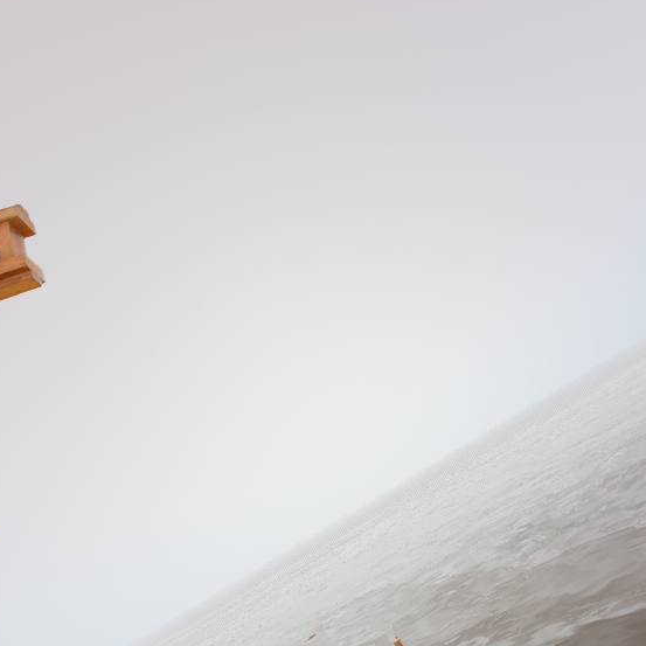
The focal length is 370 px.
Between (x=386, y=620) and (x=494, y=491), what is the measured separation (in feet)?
71.8

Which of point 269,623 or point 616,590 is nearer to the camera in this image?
point 616,590

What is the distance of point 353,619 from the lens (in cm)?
2161

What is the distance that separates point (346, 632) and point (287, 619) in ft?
57.2

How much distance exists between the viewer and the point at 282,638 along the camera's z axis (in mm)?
27843

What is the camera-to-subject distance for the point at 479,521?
87.8 ft

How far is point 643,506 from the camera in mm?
13506

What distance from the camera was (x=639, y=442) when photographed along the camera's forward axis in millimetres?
22112

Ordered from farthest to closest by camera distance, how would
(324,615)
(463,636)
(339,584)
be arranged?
(339,584), (324,615), (463,636)

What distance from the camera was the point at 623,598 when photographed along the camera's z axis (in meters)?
9.21

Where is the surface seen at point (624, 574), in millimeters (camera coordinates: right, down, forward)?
(8497, 7049, 10174)

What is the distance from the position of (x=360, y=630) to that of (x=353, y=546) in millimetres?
51314

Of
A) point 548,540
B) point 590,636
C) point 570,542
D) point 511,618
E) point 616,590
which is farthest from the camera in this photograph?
point 548,540

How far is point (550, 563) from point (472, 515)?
18.5 m

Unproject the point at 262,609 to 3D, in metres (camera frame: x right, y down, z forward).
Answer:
(-8.24, 40.14, 53.12)

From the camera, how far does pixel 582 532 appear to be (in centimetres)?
1452

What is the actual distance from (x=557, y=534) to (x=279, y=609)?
128 ft

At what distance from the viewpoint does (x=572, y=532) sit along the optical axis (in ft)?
49.4

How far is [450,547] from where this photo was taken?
24556mm

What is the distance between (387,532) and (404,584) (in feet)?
120

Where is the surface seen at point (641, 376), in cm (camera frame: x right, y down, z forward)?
(5114, 860, 5753)

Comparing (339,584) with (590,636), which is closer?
(590,636)

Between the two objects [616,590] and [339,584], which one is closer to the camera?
[616,590]
